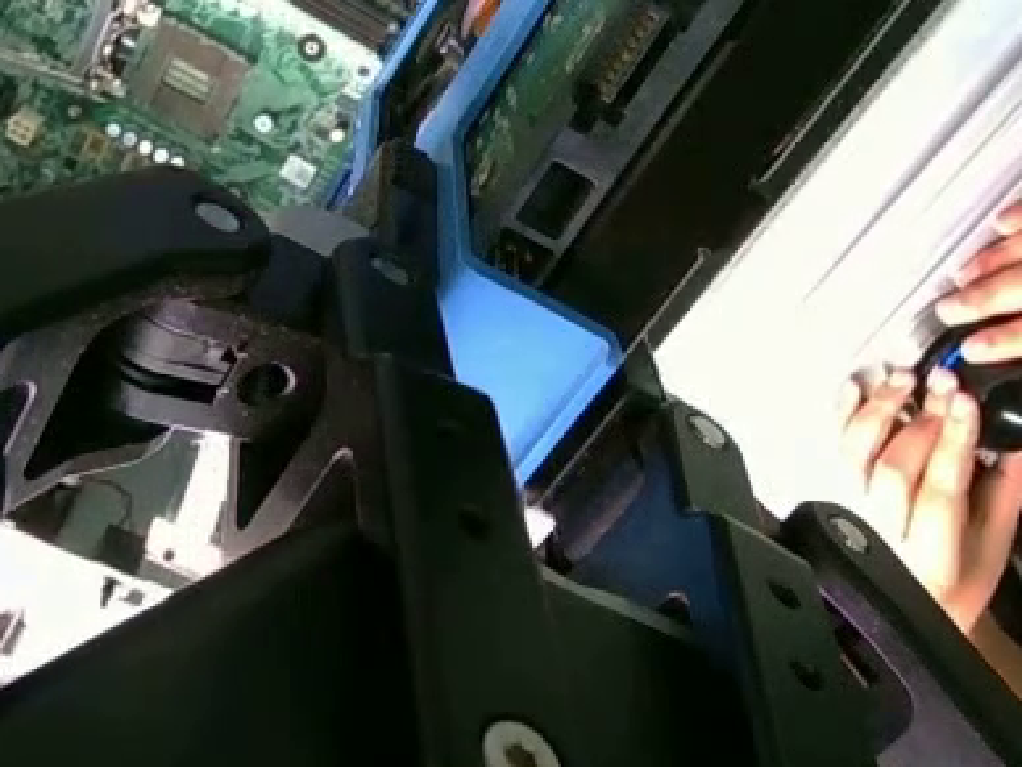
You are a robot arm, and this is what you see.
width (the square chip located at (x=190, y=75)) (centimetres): 4.0
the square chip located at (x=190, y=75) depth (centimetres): 42.8
